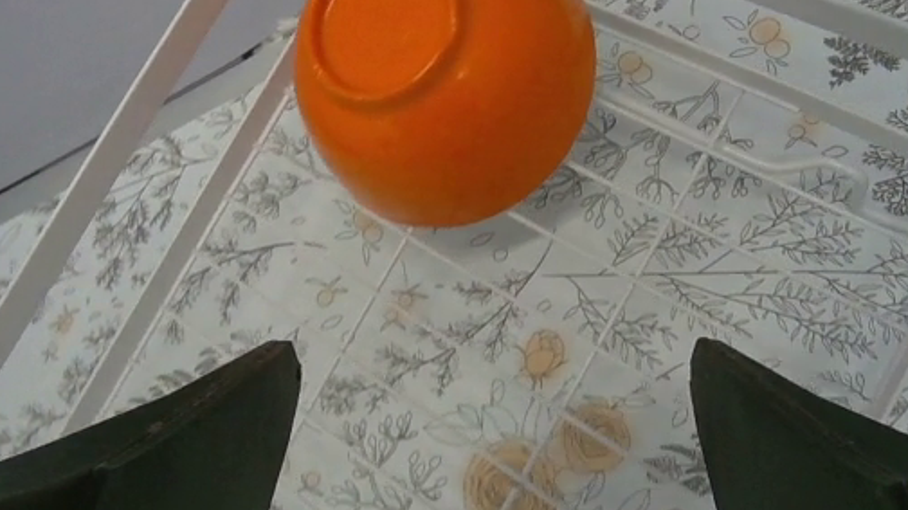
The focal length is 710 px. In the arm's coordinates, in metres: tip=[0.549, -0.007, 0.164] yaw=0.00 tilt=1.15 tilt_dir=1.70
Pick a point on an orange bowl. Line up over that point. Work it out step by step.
Orange bowl: pixel (445, 56)
Going straight down, the gripper lands at: (597, 404)
Error right in the image ≈ -0.027 m
Error up in the image ≈ 0.097 m
Image right, in the arm's axes = (cos(yaw), sin(yaw)) = (cos(0.00), sin(0.00)) = (1.000, 0.000)
Image up, in the arm's axes = (-sin(yaw), cos(yaw)) = (0.000, 1.000)
Move = error right × image right + error up × image up = -0.027 × (1.000, 0.000) + 0.097 × (0.000, 1.000) = (-0.027, 0.097) m
Target = tip + move = (0.549, -0.007) + (-0.027, 0.097) = (0.522, 0.090) m
Length of the move = √((-0.027)² + 0.097²) = 0.101 m
Lined up before the move (within 0.02 m)? 0.101 ≥ 0.02, so no
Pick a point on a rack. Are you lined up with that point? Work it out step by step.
Rack: pixel (829, 186)
Going straight down, the gripper lands at: (597, 404)
Error right in the image ≈ 0.095 m
Error up in the image ≈ 0.082 m
Image right, in the arm's axes = (cos(yaw), sin(yaw)) = (cos(0.00), sin(0.00)) = (1.000, 0.000)
Image up, in the arm's axes = (-sin(yaw), cos(yaw)) = (0.000, 1.000)
Move = error right × image right + error up × image up = 0.095 × (1.000, 0.000) + 0.082 × (0.000, 1.000) = (0.095, 0.082) m
Target = tip + move = (0.549, -0.007) + (0.095, 0.082) = (0.644, 0.075) m
Length of the move = √(0.095² + 0.082²) = 0.125 m
Lined up (within 0.02 m)? 0.125 ≥ 0.02, so no
